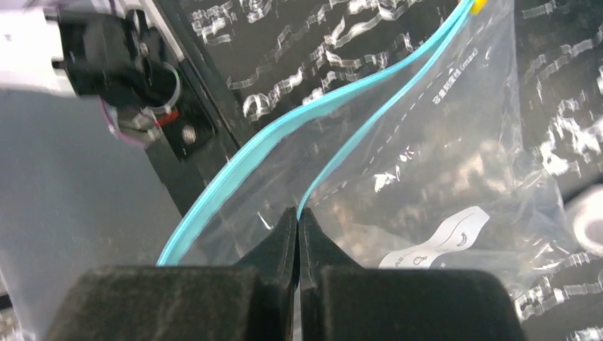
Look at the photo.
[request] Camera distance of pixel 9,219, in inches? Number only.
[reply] 21.0
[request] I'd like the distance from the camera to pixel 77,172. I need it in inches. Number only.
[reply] 19.0
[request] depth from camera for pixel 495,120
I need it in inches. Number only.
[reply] 12.0
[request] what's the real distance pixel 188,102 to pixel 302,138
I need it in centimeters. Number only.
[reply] 17.0
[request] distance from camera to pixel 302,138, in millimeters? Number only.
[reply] 368
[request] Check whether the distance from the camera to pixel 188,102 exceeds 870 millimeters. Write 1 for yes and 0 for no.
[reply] 0
